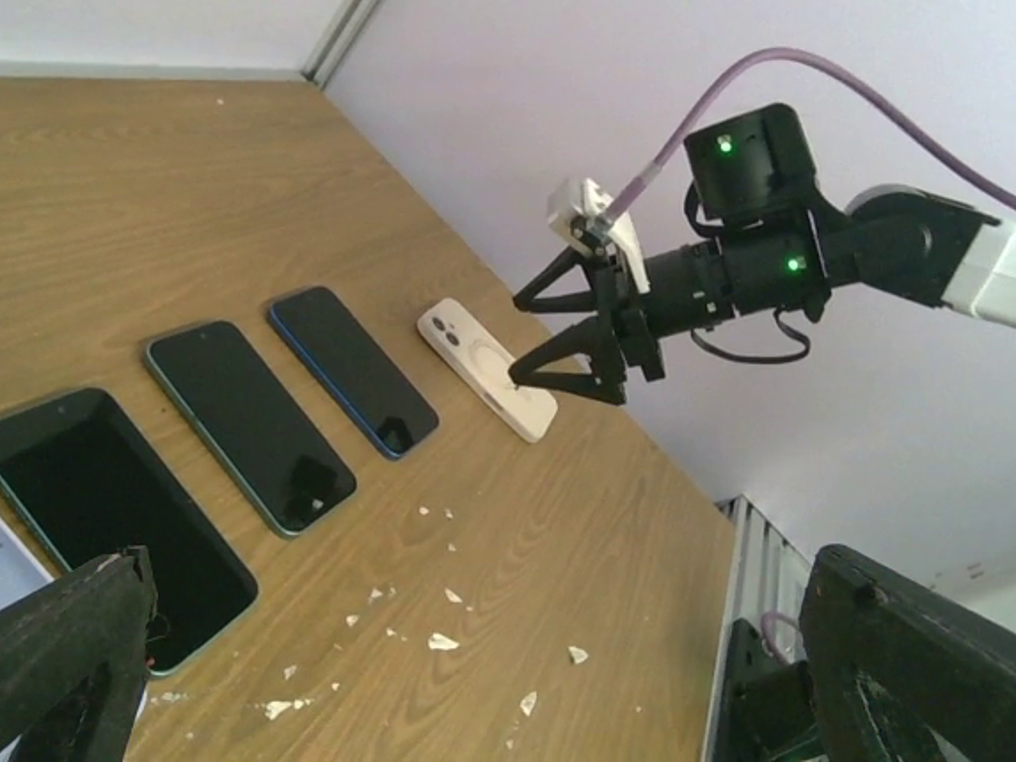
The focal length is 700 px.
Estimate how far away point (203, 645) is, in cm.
32.7
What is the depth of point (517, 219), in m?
0.823
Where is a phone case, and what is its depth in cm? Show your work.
Pixel: (460, 340)
Edge pixels: (429, 309), (547, 427)
Size in pixels = √((547 - 429)² + (427 - 309)²) = 167 px
Real size ≈ 15.1 cm
Depth = focal length · real size / size in pixels = 700 · 15.1 / 167 = 63.3 cm
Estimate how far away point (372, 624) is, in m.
0.400
